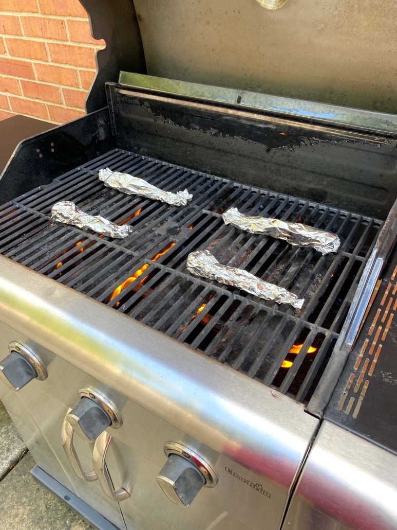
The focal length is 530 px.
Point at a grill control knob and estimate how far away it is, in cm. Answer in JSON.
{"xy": [180, 480], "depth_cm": 70.3}
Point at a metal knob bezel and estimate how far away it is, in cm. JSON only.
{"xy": [193, 460], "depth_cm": 71.1}
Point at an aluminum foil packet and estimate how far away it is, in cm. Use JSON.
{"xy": [238, 279], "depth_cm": 86.1}
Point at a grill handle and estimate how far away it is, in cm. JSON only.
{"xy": [72, 453], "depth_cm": 87.2}
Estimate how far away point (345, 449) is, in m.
0.62
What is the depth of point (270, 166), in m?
1.10
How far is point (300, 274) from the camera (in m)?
0.90
